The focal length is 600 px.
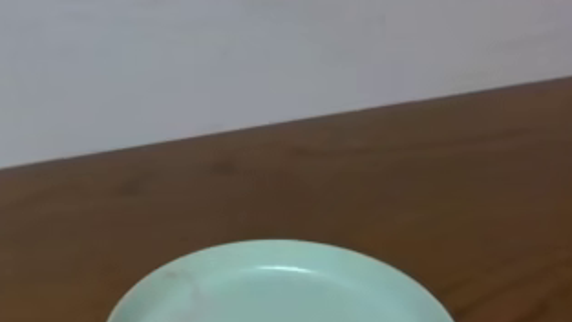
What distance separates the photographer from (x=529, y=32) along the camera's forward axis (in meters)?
0.682

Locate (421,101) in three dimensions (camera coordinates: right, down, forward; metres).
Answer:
(0.140, -0.062, 0.682)

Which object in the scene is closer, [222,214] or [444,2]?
[222,214]

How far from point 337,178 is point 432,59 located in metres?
0.208

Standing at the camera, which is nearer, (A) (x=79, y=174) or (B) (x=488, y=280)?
(B) (x=488, y=280)

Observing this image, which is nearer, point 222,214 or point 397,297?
point 397,297

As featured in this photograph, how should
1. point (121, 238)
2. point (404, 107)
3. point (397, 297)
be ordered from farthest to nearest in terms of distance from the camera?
1. point (404, 107)
2. point (121, 238)
3. point (397, 297)

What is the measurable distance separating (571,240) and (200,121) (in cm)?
34.7

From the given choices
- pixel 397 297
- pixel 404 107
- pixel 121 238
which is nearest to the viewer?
pixel 397 297

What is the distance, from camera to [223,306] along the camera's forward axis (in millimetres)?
367

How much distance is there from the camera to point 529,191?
19.76 inches

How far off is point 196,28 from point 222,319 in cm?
31.7

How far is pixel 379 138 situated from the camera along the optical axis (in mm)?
603

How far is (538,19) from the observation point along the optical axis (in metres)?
0.679

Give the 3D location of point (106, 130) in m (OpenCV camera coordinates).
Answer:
(-0.183, -0.031, 0.592)

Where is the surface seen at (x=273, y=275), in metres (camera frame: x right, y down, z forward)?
(-0.009, 0.075, 0.391)

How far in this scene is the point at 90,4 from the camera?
538mm

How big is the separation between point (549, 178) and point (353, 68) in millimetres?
217

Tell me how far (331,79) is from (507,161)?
18.9 centimetres

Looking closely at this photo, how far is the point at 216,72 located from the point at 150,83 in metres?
0.067

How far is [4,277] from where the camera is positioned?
1.334ft

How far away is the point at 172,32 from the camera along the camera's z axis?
57.1 cm

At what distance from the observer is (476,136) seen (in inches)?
23.55
